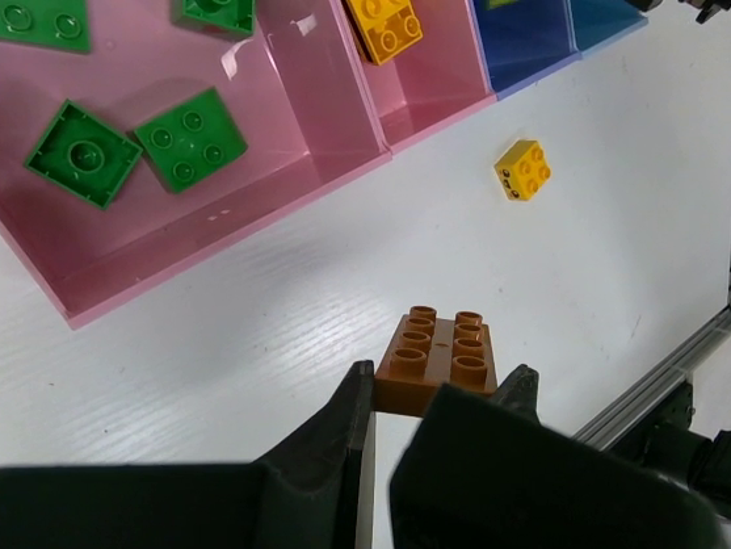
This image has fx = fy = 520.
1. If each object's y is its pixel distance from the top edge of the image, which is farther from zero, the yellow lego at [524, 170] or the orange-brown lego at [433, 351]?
The orange-brown lego
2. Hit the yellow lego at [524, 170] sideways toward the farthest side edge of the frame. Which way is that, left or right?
Left
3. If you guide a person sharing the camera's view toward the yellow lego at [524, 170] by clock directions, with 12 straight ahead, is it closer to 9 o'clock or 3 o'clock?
3 o'clock
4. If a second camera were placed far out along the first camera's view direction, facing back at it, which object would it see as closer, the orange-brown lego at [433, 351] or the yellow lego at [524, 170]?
The yellow lego
